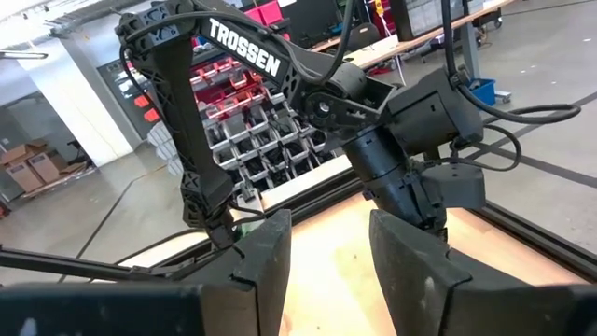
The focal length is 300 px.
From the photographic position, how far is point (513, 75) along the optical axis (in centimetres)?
289.4

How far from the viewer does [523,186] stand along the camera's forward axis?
1.597m

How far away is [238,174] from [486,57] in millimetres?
3329

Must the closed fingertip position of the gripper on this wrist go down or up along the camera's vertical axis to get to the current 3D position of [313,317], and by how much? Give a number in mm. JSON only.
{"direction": "down", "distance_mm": 168}

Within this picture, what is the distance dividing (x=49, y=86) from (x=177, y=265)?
572.9 cm

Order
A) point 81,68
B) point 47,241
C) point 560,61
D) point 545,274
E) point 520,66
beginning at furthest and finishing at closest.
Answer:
point 81,68
point 47,241
point 520,66
point 560,61
point 545,274

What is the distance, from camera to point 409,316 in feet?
0.251

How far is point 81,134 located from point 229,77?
432.4cm

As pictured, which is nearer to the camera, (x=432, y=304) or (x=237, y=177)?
(x=432, y=304)

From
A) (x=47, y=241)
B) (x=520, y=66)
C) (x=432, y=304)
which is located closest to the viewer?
(x=432, y=304)

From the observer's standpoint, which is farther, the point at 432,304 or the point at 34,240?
the point at 34,240

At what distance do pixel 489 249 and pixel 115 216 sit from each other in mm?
3910

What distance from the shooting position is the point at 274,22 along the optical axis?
2018 mm

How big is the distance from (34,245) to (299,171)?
3.426 meters

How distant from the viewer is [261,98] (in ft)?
6.876

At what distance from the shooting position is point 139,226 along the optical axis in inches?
114.54

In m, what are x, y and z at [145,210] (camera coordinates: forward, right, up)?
(3.245, -1.667, -0.430)

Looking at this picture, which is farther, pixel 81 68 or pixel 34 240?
pixel 81 68

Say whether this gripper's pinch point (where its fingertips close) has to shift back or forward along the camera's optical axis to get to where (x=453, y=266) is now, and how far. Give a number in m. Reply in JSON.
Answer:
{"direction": "back", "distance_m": 0.044}

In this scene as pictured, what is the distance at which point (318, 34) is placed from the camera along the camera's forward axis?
11.657ft

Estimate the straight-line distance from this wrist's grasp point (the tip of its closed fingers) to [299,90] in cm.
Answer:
21.2

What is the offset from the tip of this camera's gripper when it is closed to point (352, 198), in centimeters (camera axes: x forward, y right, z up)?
(47.3, 9.0, -3.5)

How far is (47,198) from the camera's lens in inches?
204.79

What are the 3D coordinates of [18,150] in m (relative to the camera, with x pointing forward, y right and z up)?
(4.884, -4.583, 0.322)

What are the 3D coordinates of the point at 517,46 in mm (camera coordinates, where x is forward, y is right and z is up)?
(3536, 2561, 1465)

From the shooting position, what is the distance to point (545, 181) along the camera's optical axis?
1566 mm

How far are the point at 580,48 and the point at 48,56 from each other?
22.107ft
